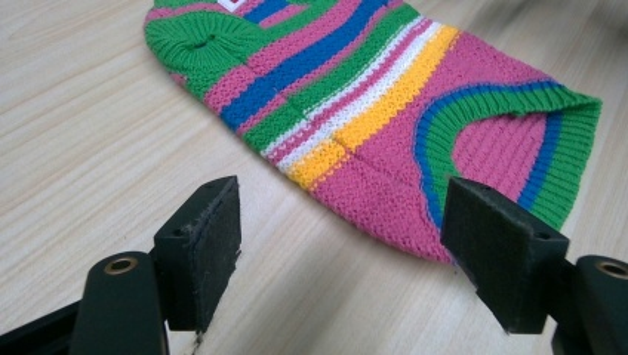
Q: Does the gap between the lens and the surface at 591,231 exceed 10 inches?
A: no
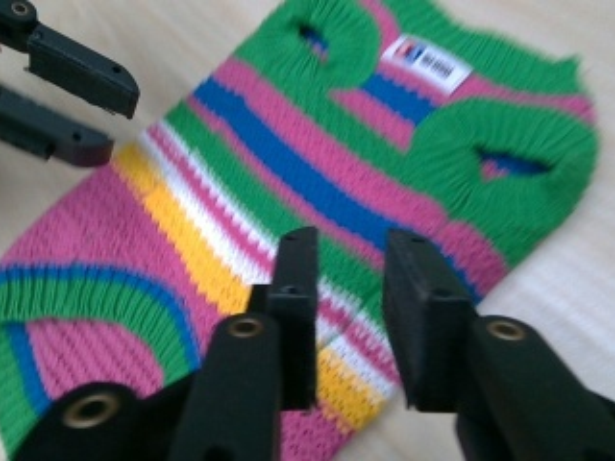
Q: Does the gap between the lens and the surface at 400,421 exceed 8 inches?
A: no
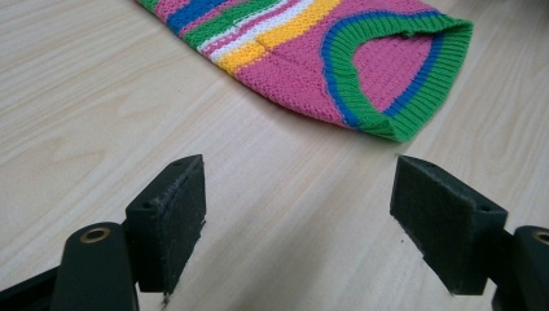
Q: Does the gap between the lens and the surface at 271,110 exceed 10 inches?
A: no
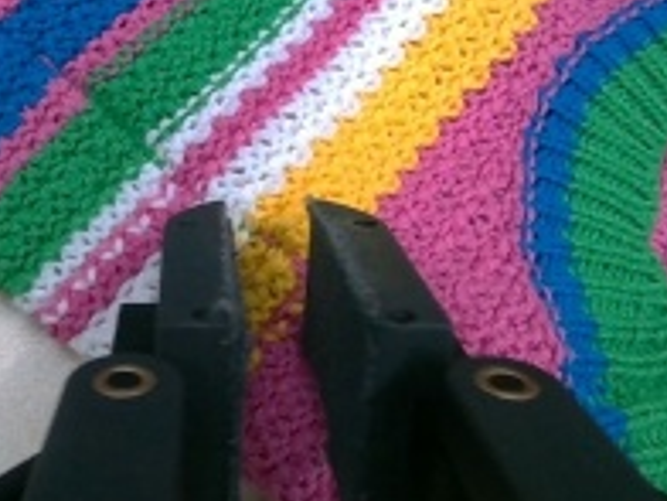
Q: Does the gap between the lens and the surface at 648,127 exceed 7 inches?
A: no
